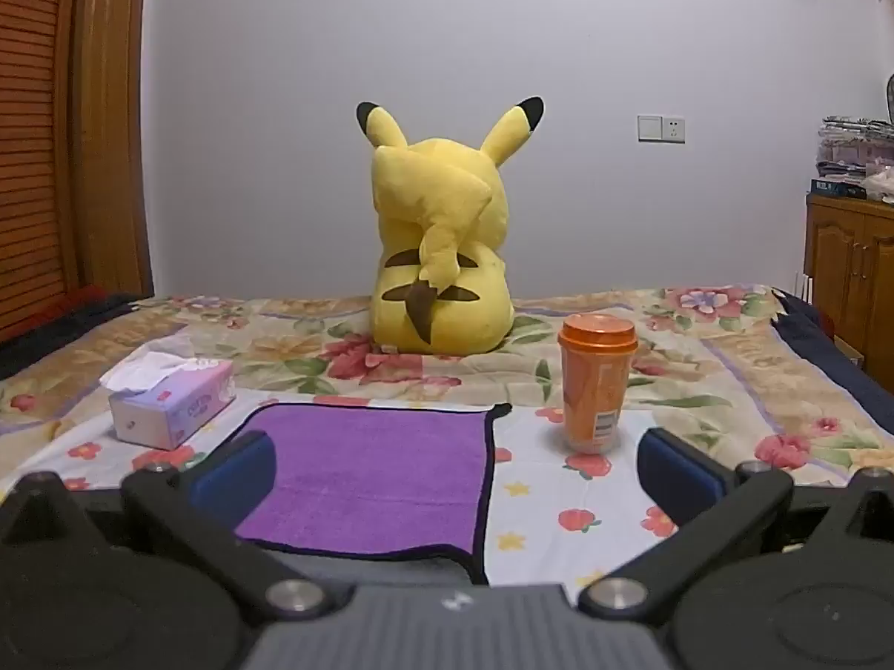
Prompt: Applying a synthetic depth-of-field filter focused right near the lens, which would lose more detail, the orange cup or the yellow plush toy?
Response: The yellow plush toy.

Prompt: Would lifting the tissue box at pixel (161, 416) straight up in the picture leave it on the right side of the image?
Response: No.

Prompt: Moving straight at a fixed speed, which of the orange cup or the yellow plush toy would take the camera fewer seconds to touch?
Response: The orange cup.

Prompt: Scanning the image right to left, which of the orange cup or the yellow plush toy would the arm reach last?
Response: The yellow plush toy.

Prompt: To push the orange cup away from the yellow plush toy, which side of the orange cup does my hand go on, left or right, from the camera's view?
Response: Left.

